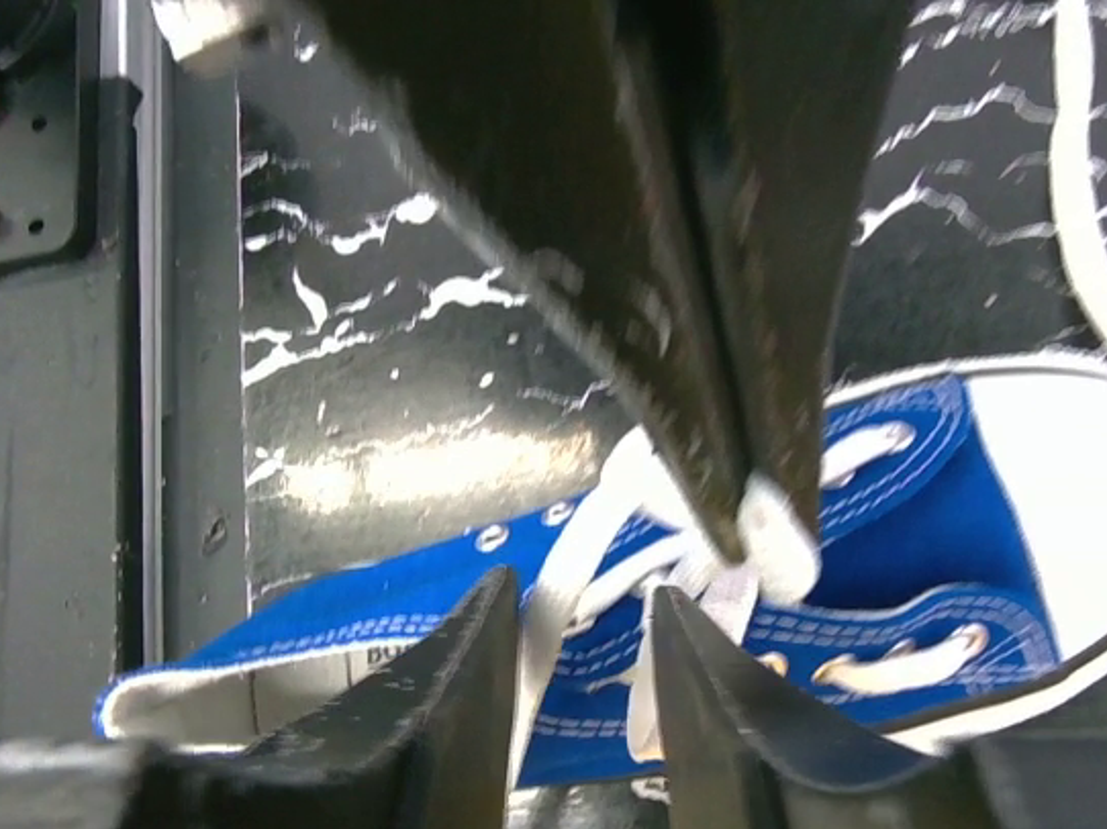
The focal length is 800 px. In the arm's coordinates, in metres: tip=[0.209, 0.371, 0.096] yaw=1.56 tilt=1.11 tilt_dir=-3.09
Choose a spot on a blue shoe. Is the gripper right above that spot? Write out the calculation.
Blue shoe: pixel (1024, 521)
Spot straight below the gripper: (585, 609)
Error right in the image ≈ 0.096 m
Error up in the image ≈ 0.020 m
Image right, in the arm's axes = (cos(yaw), sin(yaw)) = (cos(1.56), sin(1.56)) = (0.011, 1.000)
Image up, in the arm's axes = (-sin(yaw), cos(yaw)) = (-1.000, 0.011)
Move = error right × image right + error up × image up = 0.096 × (0.011, 1.000) + 0.020 × (-1.000, 0.011) = (-0.019, 0.096) m
Goal = tip + move = (0.209, 0.371) + (-0.019, 0.096) = (0.190, 0.467) m
Distance to move = √((-0.019)² + 0.096²) = 0.098 m
Lined up (within 0.02 m)? 0.098 ≥ 0.02, so no
